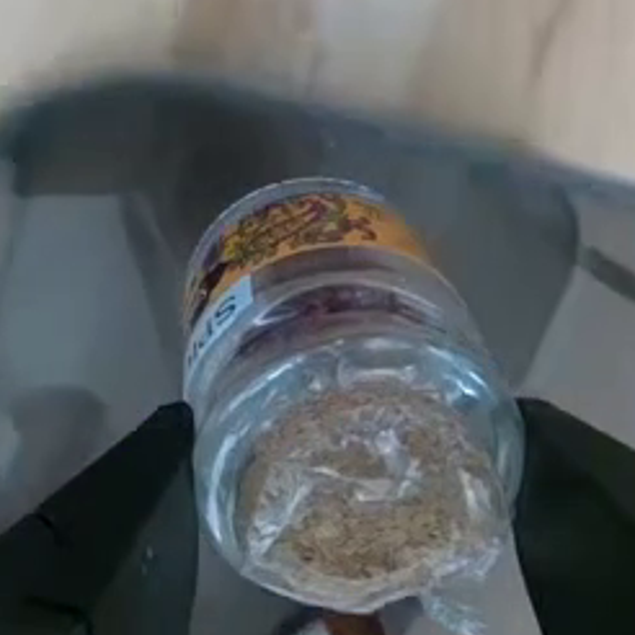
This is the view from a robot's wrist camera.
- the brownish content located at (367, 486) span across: 1 inch
